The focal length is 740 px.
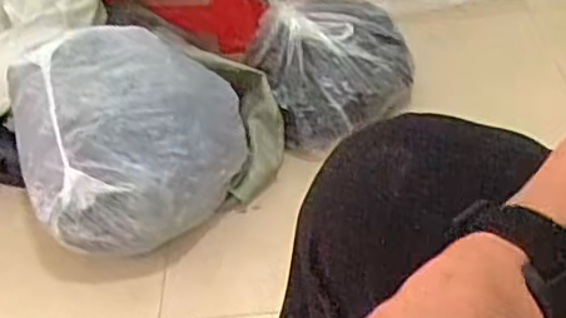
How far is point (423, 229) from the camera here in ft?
1.401

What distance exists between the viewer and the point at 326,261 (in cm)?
45.6

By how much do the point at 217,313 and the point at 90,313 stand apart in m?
0.156

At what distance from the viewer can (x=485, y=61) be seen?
1.285 m

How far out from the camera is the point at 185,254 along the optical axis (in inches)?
37.47

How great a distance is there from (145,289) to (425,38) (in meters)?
0.698

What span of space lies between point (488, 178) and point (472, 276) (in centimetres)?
17.3

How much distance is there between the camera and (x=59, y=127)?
90.6 centimetres

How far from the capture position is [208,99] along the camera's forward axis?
3.221ft

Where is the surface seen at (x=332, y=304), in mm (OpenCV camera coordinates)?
(32, 93, 469)

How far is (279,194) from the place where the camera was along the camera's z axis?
3.325ft

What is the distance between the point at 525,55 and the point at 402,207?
93.0 cm

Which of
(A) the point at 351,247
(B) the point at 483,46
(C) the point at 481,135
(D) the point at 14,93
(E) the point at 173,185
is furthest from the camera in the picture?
(B) the point at 483,46

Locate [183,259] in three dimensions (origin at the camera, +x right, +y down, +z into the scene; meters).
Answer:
(-0.126, 0.128, 0.944)

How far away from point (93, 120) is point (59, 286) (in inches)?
8.48

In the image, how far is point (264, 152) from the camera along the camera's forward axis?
1035 millimetres

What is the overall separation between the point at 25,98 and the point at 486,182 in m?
0.729

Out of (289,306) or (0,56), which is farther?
(0,56)

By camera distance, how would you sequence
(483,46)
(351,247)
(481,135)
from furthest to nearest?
(483,46)
(351,247)
(481,135)

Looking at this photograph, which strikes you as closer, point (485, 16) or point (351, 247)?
point (351, 247)

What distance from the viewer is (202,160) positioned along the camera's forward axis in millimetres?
922

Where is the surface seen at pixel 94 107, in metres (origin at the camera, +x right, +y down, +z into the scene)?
(-0.231, -0.064, 0.914)
